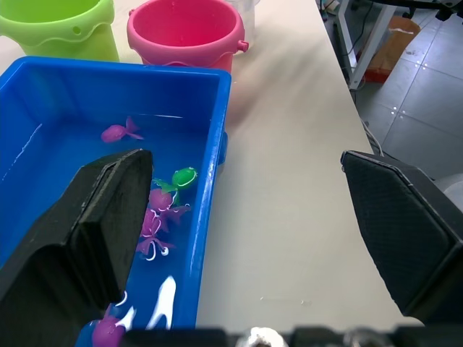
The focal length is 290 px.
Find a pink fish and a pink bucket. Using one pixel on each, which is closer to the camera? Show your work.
Pink fish: pixel (116, 131), depth: about 28.4 cm
Pink bucket: pixel (187, 32), depth: about 32.6 cm
Depths: 28.4 < 32.6
Answer: pink fish
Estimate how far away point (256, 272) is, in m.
0.221
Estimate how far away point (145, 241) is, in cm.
21.7
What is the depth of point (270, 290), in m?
0.214
